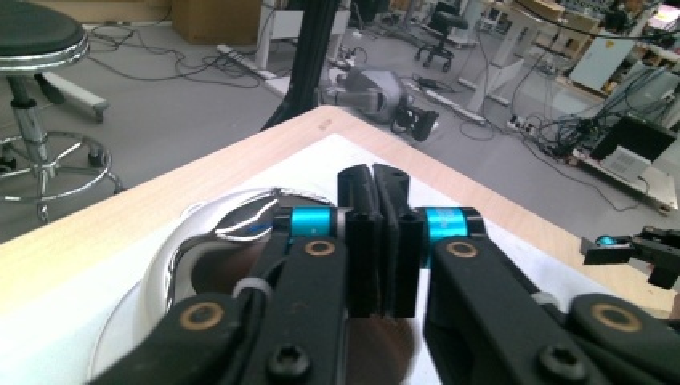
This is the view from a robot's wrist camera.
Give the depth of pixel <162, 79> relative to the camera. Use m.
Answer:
1.8 meters
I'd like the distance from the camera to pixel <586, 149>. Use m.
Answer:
2.3 meters
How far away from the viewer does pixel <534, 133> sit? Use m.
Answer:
2.5 meters
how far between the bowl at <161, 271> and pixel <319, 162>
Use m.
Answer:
0.3 meters
